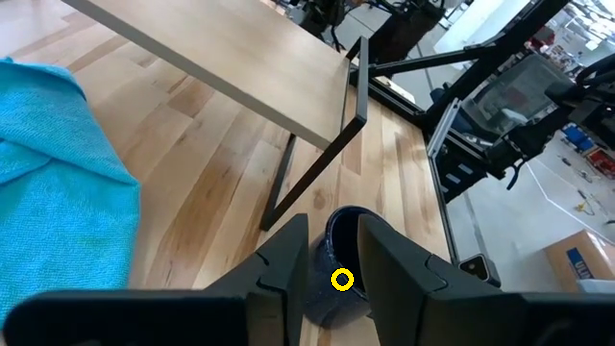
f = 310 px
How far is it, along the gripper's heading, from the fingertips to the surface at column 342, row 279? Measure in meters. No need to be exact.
0.12 m
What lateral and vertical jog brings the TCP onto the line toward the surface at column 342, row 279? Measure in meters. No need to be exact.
Right by 0.02 m and down by 0.11 m
